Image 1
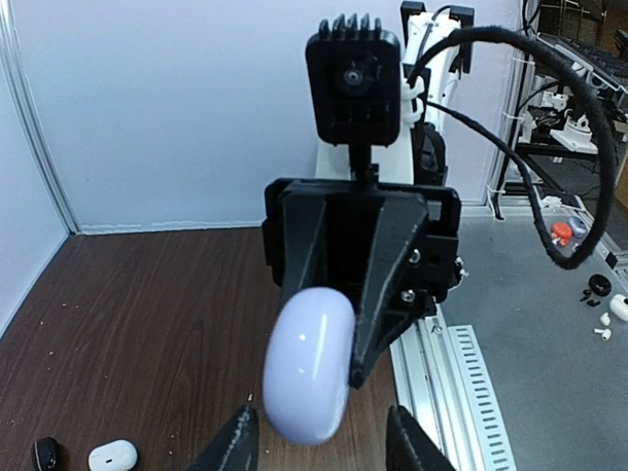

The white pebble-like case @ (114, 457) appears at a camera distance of 0.300 metres.
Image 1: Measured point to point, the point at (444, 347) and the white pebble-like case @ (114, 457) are 0.449 metres apart.
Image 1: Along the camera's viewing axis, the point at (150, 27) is 0.505 metres out.
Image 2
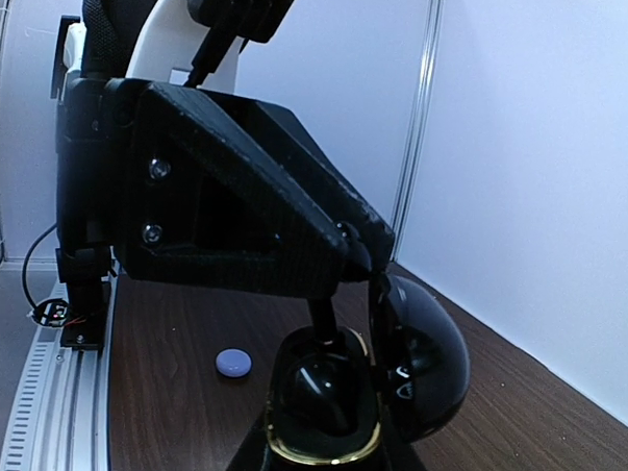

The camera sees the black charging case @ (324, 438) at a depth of 0.069 metres.
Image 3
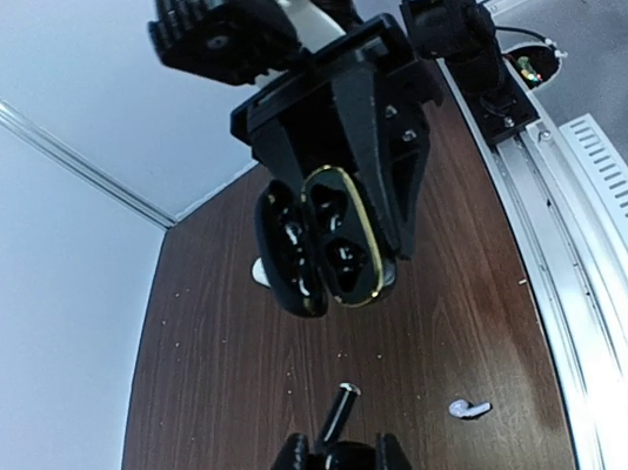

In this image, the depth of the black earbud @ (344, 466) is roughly 0.083 metres.
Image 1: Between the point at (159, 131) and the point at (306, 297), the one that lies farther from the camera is the point at (159, 131).
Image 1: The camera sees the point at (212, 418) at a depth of 0.375 metres.
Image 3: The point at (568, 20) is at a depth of 0.399 metres.
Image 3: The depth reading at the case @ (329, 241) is 0.149 metres.
